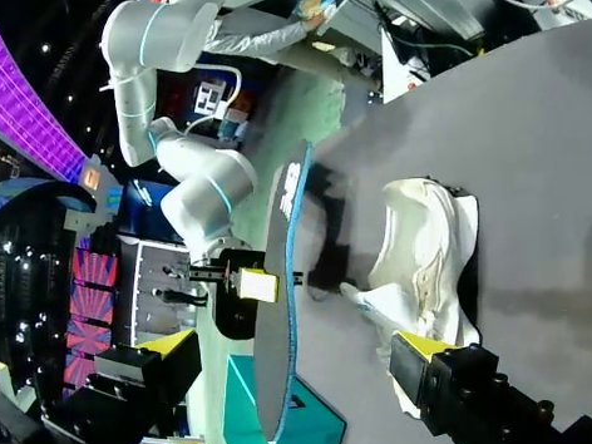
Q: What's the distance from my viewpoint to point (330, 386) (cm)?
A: Roughly 45.6 centimetres.
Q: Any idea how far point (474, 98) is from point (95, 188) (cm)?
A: Roughly 730.4 centimetres.
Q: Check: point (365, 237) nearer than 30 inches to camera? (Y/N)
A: Y.
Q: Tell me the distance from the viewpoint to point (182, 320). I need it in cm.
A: Roughly 622.7 centimetres.
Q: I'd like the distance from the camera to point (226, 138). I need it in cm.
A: Roughly 598.7 centimetres.
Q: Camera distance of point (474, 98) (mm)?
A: Roughly 293 millimetres.
